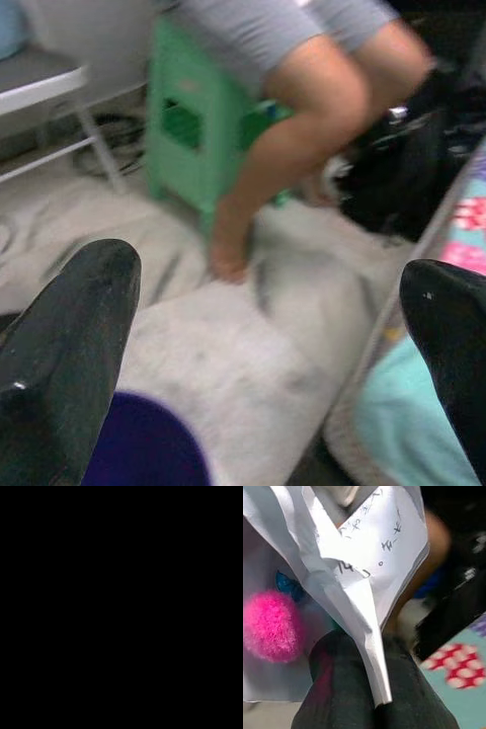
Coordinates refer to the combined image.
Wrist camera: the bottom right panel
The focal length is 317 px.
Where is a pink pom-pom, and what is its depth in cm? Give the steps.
Pixel: (271, 626)
Edges: (272, 590), (272, 662)
Apparent span = 662 − 590 = 72 px
Actual span ≈ 2.4 cm
Depth = focal length × actual span / apparent span = 317 × 2.4 / 72 = 10.6 cm
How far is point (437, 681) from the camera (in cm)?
57.9
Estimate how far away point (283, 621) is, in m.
0.10
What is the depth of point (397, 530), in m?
0.11
